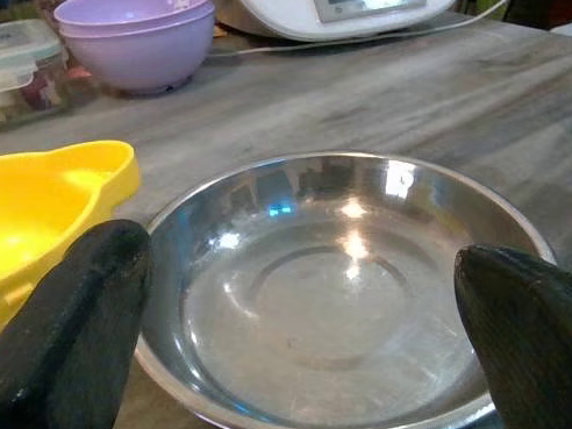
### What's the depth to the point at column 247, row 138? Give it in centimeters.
I'd estimate 35.7 centimeters.

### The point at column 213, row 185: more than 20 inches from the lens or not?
No

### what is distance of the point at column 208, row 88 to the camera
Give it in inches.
17.8 inches.

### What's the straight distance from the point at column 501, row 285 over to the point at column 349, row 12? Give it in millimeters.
Straight line: 465 millimeters.

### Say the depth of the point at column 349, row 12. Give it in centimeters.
The depth is 49.2 centimeters.

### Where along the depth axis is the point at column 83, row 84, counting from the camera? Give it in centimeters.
Roughly 49.0 centimeters.

